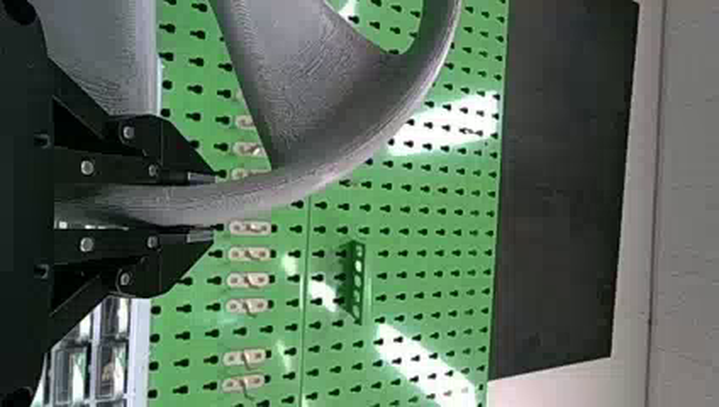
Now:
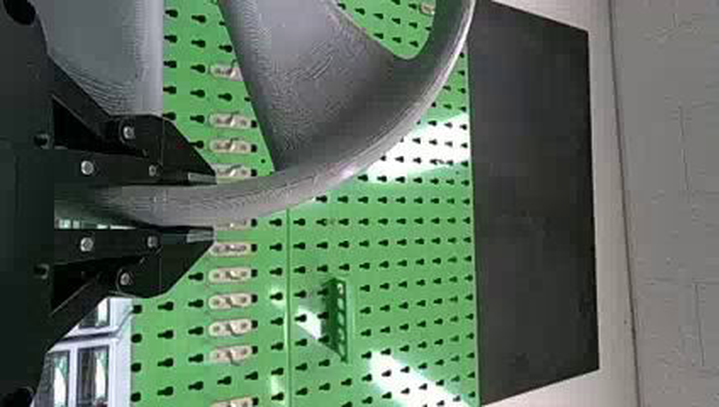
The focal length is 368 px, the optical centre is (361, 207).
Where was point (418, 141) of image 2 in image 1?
[448, 108]
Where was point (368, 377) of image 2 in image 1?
[380, 341]
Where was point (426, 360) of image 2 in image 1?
[438, 330]
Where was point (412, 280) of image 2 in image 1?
[431, 250]
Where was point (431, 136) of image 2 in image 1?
[462, 104]
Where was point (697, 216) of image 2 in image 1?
out of view
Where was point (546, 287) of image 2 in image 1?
[566, 269]
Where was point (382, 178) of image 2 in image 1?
[409, 144]
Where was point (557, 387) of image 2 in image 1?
[566, 369]
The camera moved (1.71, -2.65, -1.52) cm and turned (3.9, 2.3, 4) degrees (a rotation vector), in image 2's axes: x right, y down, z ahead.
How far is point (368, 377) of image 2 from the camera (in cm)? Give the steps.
In image 1: (380, 341)
Lens distortion: small
Corrected for the turn = (380, 341) rotated by (-3.9, -2.3, -4) degrees = (376, 369)
Disparity in x = 376 - 368 = 8 px, too small to triangulate
Estimated depth: about 81.1 cm
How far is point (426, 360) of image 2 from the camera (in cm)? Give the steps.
In image 1: (438, 330)
Lens distortion: small
Corrected for the turn = (438, 330) rotated by (-3.9, -2.3, -4) degrees = (434, 352)
Disparity in x = 434 - 426 = 8 px, too small to triangulate
Estimated depth: about 86.9 cm
